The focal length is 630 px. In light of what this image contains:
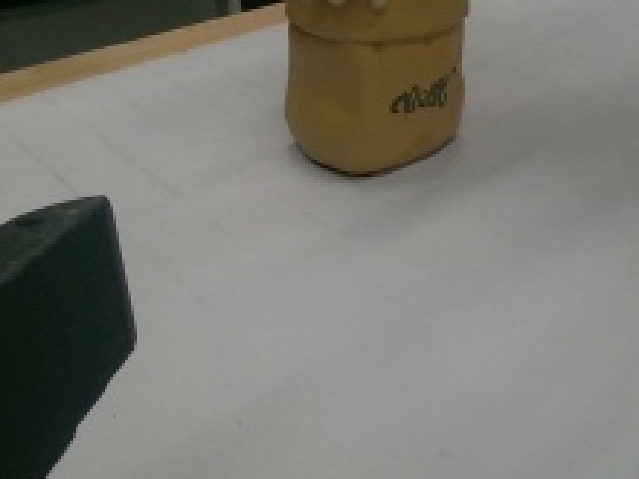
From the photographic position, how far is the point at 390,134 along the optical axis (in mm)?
270

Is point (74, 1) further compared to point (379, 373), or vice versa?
point (74, 1)

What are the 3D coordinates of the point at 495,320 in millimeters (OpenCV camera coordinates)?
(59, 27, 203)

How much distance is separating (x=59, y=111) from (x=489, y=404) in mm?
286

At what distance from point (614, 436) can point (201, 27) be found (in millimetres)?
432

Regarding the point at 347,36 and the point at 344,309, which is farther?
the point at 347,36

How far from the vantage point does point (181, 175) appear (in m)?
0.296

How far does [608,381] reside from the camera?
0.178 metres

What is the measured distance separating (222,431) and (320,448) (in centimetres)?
2.8

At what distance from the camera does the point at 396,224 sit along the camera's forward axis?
0.252 metres

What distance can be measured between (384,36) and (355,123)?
3.7 centimetres

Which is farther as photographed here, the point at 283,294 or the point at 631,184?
the point at 631,184

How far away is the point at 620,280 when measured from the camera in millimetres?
214

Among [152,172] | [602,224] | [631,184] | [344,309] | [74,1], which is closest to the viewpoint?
[344,309]

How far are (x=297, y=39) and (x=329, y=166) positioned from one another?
0.188ft

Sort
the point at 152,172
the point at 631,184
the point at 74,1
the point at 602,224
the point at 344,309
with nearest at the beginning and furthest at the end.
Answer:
the point at 344,309
the point at 602,224
the point at 631,184
the point at 152,172
the point at 74,1

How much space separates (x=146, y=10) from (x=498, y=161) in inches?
65.68

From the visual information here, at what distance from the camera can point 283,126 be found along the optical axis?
13.02 inches

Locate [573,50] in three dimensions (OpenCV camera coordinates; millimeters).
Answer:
(166, -124, 396)

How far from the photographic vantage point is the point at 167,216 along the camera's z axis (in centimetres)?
26.8

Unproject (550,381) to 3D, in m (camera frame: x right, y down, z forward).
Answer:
(0.069, 0.043, 0.180)

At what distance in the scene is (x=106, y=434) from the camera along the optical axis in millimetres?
181

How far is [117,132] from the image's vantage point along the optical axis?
1.104 ft
